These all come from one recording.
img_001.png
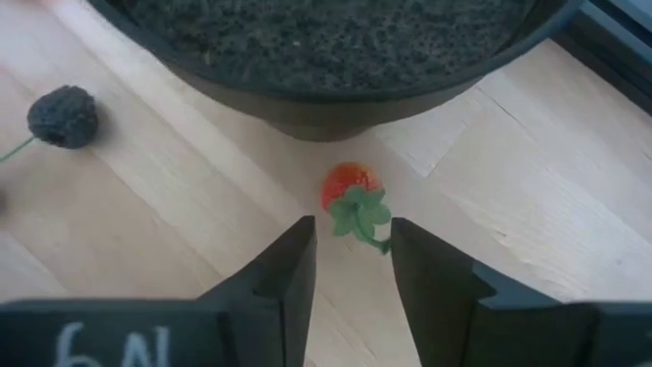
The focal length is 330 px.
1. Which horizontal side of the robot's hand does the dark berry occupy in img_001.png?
left
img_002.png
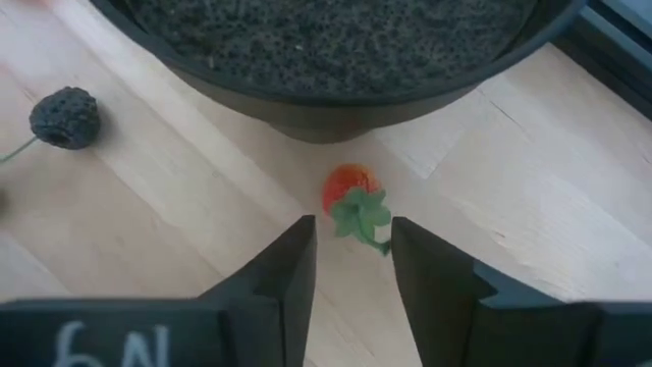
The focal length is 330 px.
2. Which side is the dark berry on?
left
